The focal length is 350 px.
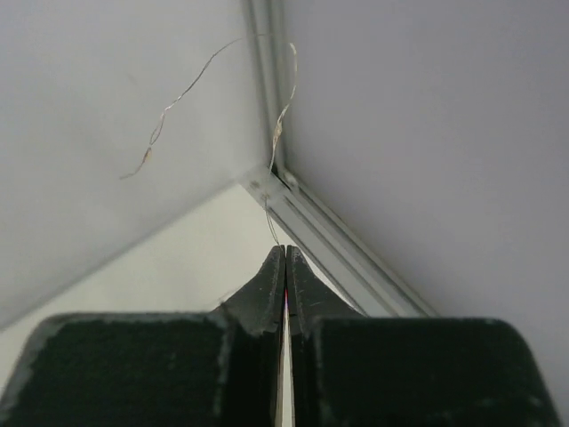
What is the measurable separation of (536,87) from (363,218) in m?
0.276

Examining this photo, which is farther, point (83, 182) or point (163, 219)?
point (163, 219)

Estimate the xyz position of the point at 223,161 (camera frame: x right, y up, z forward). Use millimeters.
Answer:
(-94, 79, 507)

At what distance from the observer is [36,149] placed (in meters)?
0.335

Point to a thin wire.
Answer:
(277, 133)

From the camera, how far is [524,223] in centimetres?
27.2

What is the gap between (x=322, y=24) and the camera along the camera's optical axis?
336 mm

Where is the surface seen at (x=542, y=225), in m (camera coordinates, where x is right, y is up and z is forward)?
(0.193, -0.007, 0.260)

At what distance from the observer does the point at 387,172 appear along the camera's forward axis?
0.380 meters

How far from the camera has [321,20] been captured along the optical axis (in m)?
0.334

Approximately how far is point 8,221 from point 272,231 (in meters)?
0.301

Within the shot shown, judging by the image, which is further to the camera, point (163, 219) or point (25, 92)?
point (163, 219)

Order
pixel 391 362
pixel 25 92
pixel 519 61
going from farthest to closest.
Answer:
pixel 25 92 > pixel 519 61 > pixel 391 362

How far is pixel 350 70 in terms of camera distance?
339 millimetres

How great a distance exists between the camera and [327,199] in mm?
526

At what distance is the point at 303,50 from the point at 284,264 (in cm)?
32.9

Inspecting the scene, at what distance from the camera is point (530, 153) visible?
239 millimetres

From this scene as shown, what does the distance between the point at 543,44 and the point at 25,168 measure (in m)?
0.436
